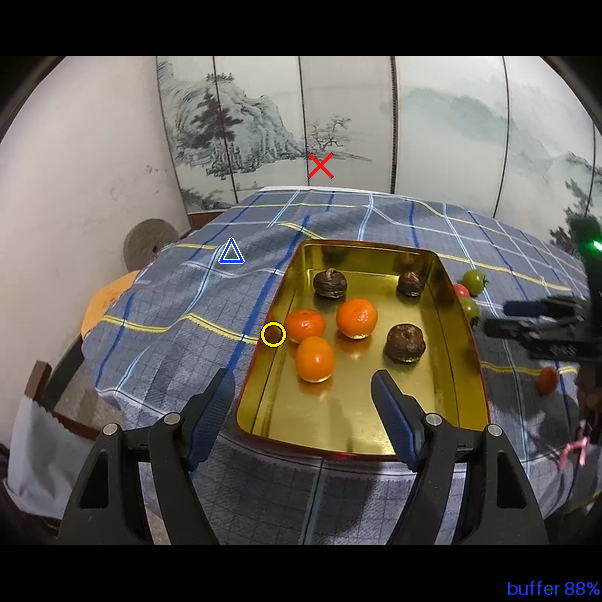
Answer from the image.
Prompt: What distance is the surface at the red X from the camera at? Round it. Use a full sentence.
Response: The surface at the red X sits 100 cm from the camera.

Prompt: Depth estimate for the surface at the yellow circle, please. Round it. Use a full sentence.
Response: The distance from the camera to the surface at the yellow circle comes out to 21 cm.

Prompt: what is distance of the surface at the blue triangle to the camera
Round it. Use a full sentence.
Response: Measured from the camera, the surface at the blue triangle is 32 cm away.

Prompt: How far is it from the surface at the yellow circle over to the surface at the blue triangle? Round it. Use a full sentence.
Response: The distance from the surface at the yellow circle to the surface at the blue triangle is 17 cm.

